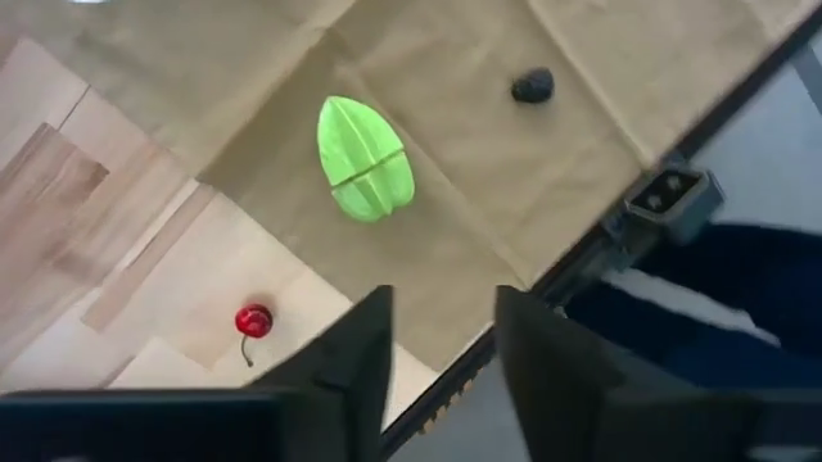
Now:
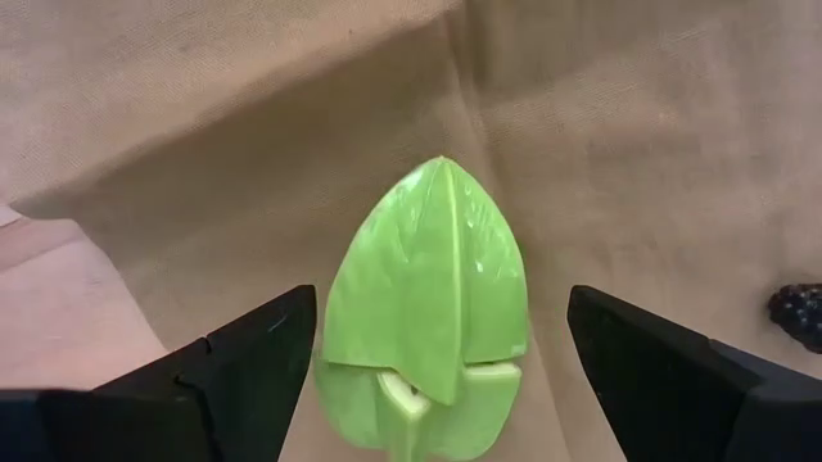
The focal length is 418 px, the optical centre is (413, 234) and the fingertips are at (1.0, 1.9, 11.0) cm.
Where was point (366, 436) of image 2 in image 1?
[366, 210]
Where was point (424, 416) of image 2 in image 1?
[373, 179]
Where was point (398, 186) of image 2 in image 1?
[322, 114]
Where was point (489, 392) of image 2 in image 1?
[396, 164]
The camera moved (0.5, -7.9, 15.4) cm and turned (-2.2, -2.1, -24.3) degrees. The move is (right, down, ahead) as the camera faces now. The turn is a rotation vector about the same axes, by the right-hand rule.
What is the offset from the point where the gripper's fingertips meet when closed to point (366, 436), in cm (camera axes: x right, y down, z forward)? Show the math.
In image 1: (366, 210)
Lens distortion: small
Without the rotation = (366, 210) rotated by (2.2, 2.1, 24.3) degrees = (398, 180)
Disparity in y = 180 - 436 = -256 px
Pixels from centre = 180 - 234 = -54 px
Depth = (focal length × move down - pixels from centre × move ahead) / disparity = (418 × (-7.9) - (-54) × 15.4) / (-256) = (-3302.2 - (-831.6)) / (-256) = -2470.6 / (-256) = 9.7 cm
Right of the camera = (x - centre x) × depth / focal length = (366 - 413) × 9.7 / 418 = -1.1 cm
Down from the camera = (y - centre y) × depth / focal length = (436 - 234) × 9.7 / 418 = 4.7 cm
Offset = (right, down, depth) - fingertips = (-1.1, 4.7, 9.7) - (1.0, 1.9, 11.0) = (-2.1, 2.8, -1.3) cm
Between the fingers? no
